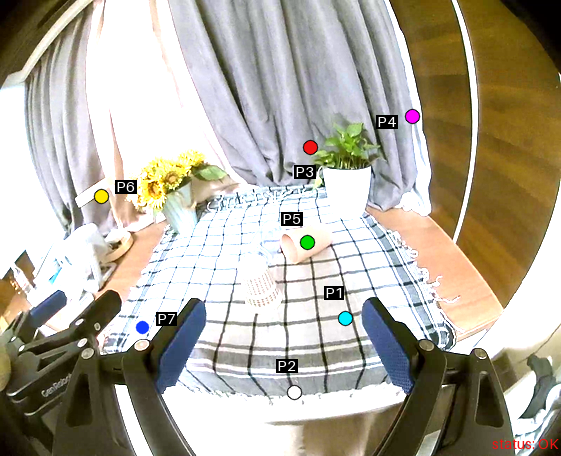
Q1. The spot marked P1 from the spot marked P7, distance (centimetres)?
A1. About 43.1 cm.

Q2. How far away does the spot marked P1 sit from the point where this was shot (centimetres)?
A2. About 35.3 cm.

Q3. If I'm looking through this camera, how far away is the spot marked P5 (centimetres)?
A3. About 47.1 cm.

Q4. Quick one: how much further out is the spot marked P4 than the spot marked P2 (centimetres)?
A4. About 17.3 cm.

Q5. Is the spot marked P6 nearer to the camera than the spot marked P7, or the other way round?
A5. The spot marked P7.

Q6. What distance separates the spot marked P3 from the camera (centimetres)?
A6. About 67.1 cm.

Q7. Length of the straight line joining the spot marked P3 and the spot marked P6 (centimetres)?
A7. About 99.7 cm.

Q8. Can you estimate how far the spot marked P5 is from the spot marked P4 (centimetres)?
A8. About 50.9 cm.

